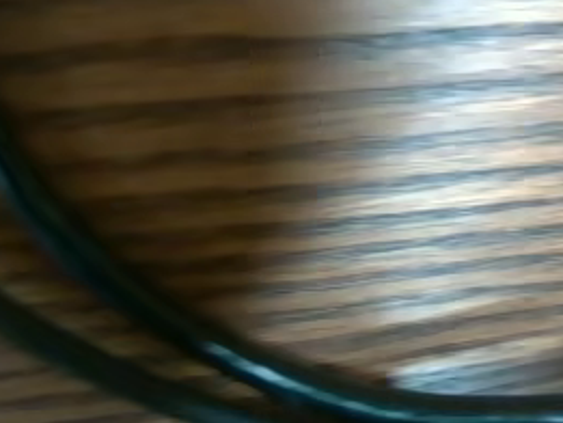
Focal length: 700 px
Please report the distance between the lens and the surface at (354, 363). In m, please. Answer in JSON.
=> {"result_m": 0.088}
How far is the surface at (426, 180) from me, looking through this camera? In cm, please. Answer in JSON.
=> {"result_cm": 8.2}
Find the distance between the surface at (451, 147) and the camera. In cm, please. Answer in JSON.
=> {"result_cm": 8.1}
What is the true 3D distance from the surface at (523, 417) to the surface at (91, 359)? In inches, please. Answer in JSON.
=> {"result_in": 2.2}
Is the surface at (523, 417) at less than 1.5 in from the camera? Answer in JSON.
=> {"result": false}
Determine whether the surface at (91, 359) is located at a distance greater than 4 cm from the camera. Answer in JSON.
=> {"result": true}
